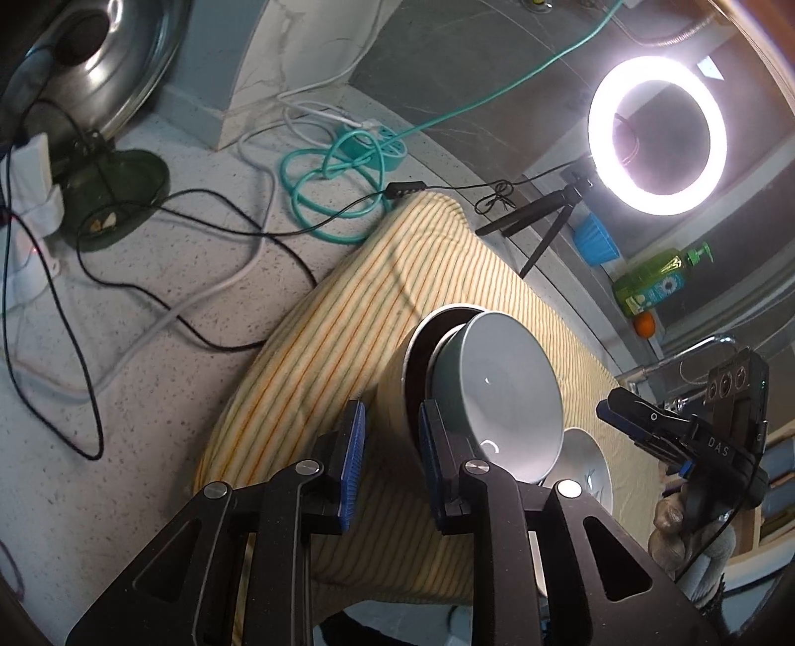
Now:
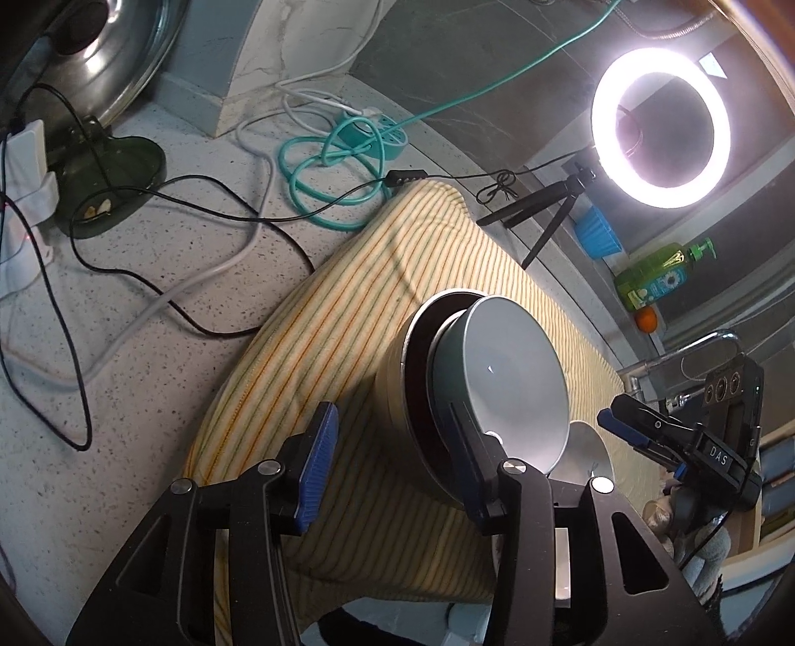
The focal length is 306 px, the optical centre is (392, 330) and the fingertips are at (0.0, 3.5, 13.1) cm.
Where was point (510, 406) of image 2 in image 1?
[506, 415]
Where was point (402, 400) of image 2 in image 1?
[403, 411]
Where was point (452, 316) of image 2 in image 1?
[450, 330]
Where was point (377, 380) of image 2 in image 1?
[379, 392]
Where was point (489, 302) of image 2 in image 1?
[486, 318]
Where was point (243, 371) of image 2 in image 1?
[250, 383]
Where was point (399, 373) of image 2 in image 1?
[400, 386]
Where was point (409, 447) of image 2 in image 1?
[408, 457]
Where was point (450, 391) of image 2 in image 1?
[448, 402]
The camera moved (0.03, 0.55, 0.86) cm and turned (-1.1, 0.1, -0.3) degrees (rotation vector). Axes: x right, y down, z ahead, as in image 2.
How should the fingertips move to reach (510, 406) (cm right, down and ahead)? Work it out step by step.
Same point in image 1: (506, 415)
Lens distortion: small
With the camera's turn undone = (506, 415) rotated by (1.1, -0.1, 0.3) degrees = (504, 409)
Shift in x = 504 - 510 = -6 px, too small to triangulate
Depth by eye ~ 17.3 cm
Right of the camera ~ 7.2 cm
Down from the camera ~ 4.7 cm
Offset = (right, down, depth) - fingertips = (7.2, 4.7, 17.3) - (0.0, 3.5, 13.1) = (7.2, 1.2, 4.2) cm
Between the fingers? no
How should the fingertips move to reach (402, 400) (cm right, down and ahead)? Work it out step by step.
Same point in image 1: (403, 411)
Lens distortion: small
With the camera's turn undone = (403, 411) rotated by (1.1, -0.1, 0.3) degrees = (402, 405)
Shift in y = 405 - 400 = 5 px, too small to triangulate
Depth by eye ~ 14.2 cm
Right of the camera = (x - centre x) * depth / focal length = (402 - 392) * 14.2 / 306 = 0.5 cm
Down from the camera = (y - centre y) * depth / focal length = (400 - 330) * 14.2 / 306 = 3.2 cm
Offset = (right, down, depth) - fingertips = (0.5, 3.2, 14.2) - (0.0, 3.5, 13.1) = (0.5, -0.3, 1.1) cm
Between the fingers? maybe
